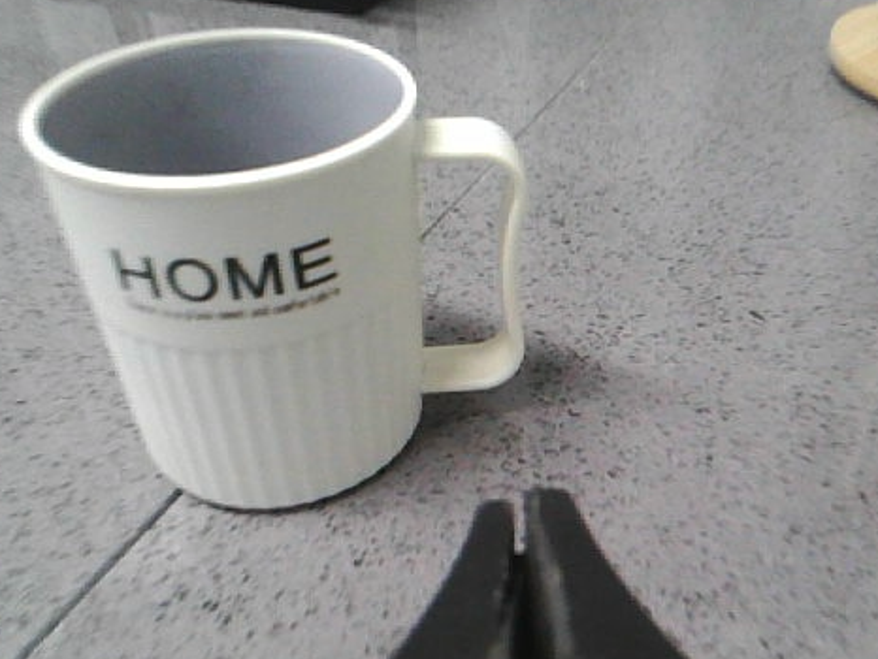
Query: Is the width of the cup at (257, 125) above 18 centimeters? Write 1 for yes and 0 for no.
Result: 0
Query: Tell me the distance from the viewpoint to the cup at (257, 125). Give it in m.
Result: 0.236
